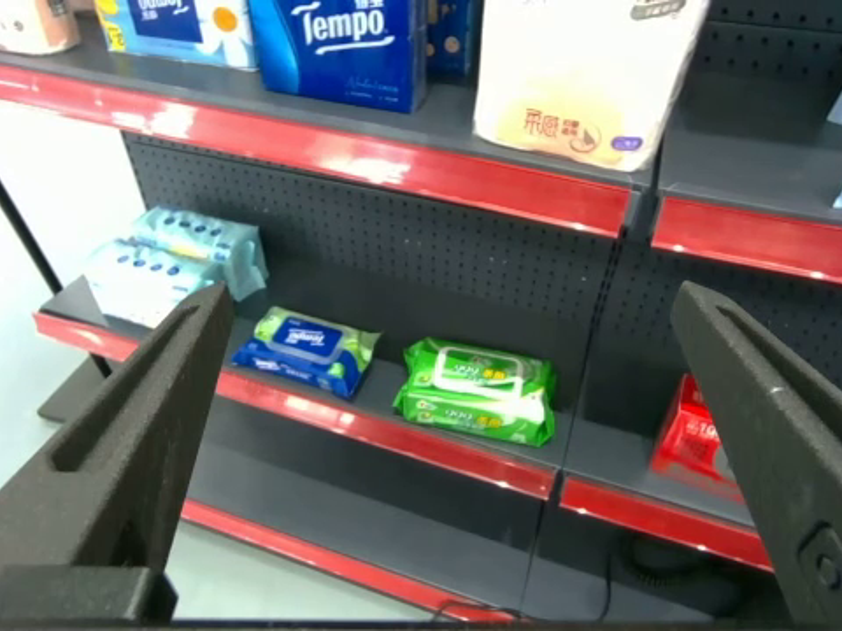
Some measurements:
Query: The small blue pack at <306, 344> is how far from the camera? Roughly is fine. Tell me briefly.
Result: Maybe 766 millimeters.
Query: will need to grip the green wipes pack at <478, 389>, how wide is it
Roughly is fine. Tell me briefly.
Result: Approximately 108 millimeters.
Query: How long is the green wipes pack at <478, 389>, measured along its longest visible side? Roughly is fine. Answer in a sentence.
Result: It measures roughly 177 millimeters.
